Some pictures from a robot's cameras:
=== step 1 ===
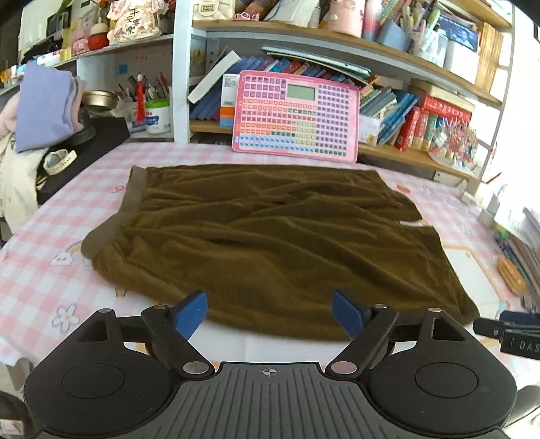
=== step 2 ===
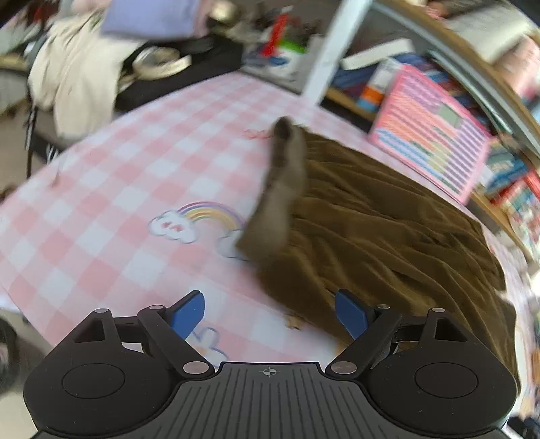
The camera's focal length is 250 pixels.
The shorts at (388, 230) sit 0.258 metres from the camera.
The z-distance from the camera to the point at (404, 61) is 0.428 metres.
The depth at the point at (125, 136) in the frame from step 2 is 0.248 metres.
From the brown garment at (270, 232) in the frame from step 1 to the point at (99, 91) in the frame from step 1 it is 0.692 metres.
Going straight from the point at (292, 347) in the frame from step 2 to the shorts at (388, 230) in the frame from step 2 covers 0.167 metres.
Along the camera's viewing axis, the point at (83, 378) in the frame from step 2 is 0.045 metres out.
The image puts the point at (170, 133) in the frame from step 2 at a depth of 0.276 metres.
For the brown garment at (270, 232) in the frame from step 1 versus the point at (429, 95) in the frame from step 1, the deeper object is the point at (429, 95) in the frame from step 1.
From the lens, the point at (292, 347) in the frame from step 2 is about 0.172 metres away.
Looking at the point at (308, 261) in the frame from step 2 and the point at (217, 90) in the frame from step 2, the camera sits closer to the point at (308, 261) in the frame from step 2.
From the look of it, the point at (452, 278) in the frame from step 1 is 0.294 metres from the camera.
